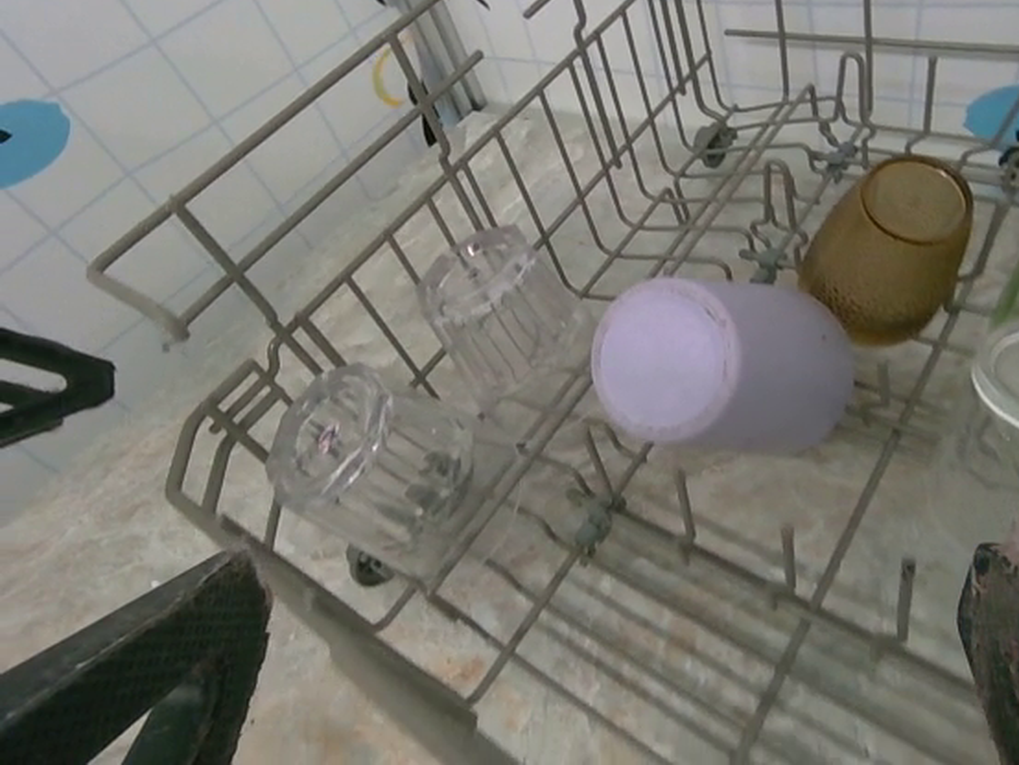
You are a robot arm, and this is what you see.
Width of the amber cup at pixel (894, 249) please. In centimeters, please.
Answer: Just about 8.2 cm.
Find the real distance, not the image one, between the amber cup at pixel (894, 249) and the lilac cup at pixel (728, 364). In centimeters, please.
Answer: approx 11.6 cm
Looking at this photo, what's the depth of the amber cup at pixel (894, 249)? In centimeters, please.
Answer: It's about 31.2 cm away.
